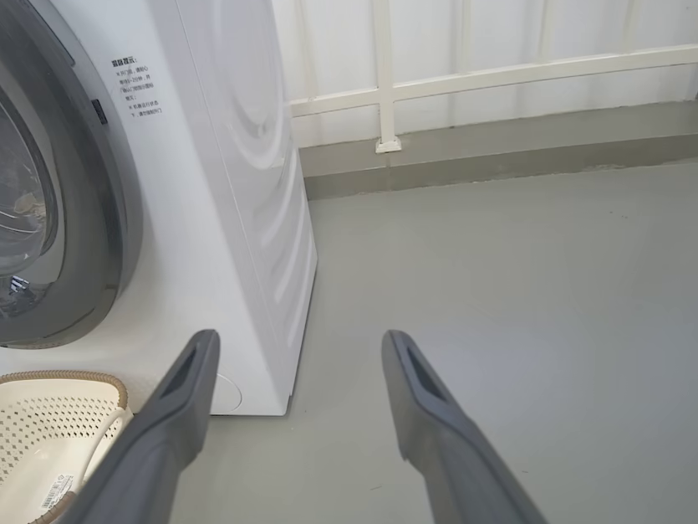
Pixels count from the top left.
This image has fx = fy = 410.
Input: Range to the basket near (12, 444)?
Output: Around 53 cm
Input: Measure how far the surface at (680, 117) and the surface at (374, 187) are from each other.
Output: Around 73 cm
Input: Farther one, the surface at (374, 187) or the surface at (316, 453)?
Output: The surface at (374, 187)
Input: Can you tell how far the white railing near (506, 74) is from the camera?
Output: Around 105 cm
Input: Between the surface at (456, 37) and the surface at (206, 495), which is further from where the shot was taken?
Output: The surface at (456, 37)
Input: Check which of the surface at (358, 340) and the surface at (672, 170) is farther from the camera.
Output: The surface at (672, 170)
